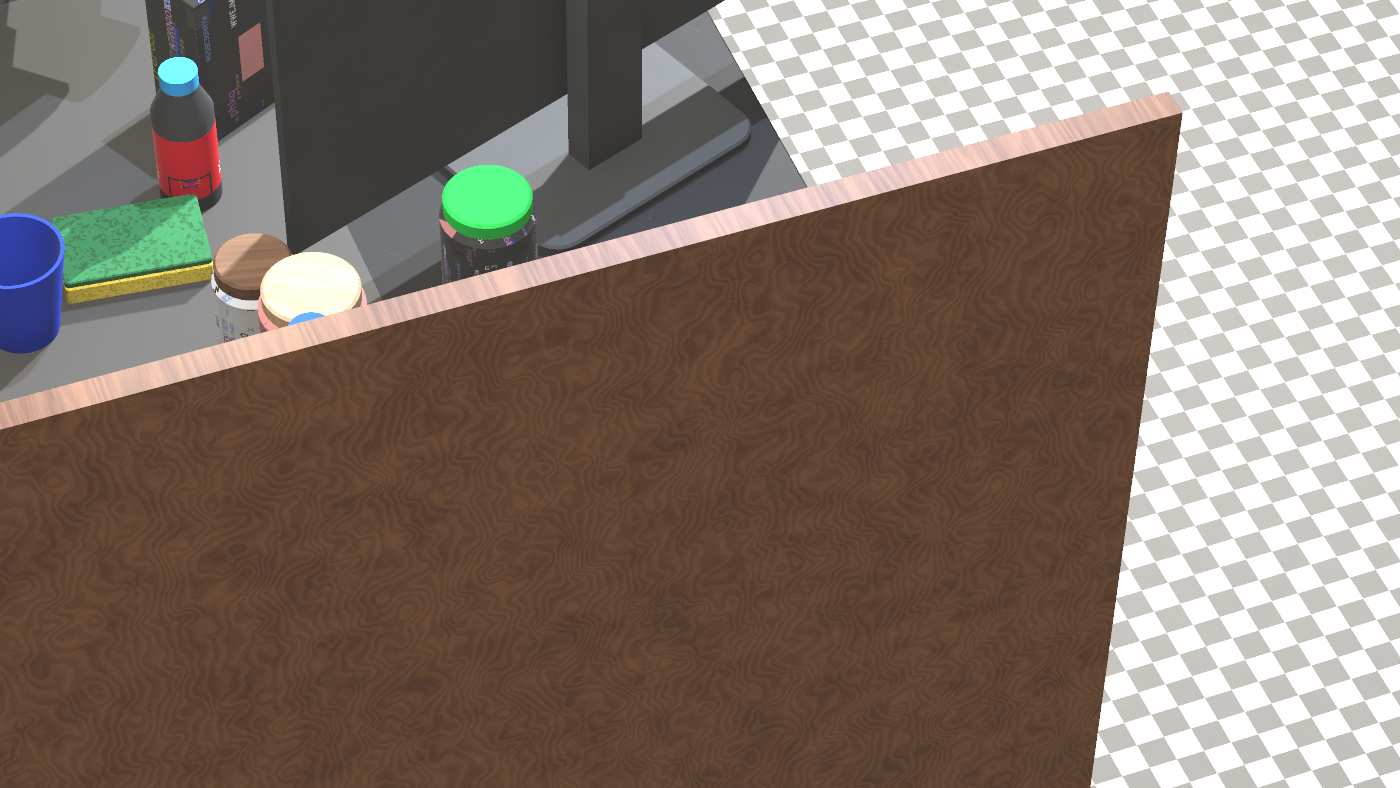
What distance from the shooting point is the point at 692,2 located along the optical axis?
10.730 feet

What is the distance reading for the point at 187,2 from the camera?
3.17 m

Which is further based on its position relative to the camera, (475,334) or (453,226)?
(453,226)

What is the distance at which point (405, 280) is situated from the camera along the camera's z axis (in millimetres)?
3190

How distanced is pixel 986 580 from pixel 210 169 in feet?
2.53

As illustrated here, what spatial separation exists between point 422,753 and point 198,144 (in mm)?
678

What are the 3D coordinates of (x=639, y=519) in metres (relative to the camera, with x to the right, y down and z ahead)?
(-0.038, 0.079, 2.607)

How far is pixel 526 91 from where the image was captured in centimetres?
318.6

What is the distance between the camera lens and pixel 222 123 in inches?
129.12

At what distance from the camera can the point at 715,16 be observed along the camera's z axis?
15.697 feet

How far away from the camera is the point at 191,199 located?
10.536 feet

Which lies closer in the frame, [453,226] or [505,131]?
[453,226]

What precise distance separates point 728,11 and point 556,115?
151.4 cm

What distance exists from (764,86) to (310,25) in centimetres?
178.6

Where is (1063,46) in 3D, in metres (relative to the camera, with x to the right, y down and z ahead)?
(0.418, -0.399, 4.758)

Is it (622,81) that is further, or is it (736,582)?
(622,81)

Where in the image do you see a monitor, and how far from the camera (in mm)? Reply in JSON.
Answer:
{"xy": [490, 104], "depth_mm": 3164}

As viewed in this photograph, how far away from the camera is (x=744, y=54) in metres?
4.74
